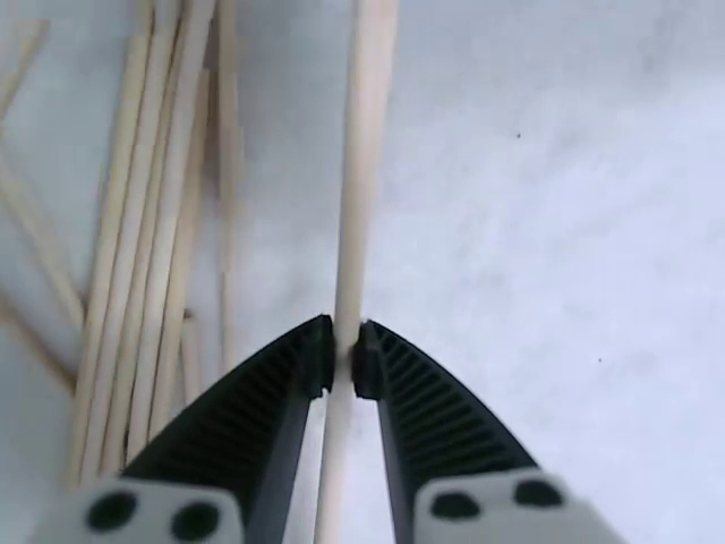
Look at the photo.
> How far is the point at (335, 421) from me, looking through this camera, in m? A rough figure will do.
Close to 0.14 meters.
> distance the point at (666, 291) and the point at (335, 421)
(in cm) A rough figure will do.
Around 11 centimeters, point to point.
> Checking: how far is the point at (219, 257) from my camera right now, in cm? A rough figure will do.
16 centimeters from the camera.
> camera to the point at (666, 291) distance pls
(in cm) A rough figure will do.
Looks like 16 centimeters.
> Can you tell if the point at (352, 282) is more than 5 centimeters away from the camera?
yes
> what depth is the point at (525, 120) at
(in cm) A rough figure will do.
Estimated at 15 centimeters.
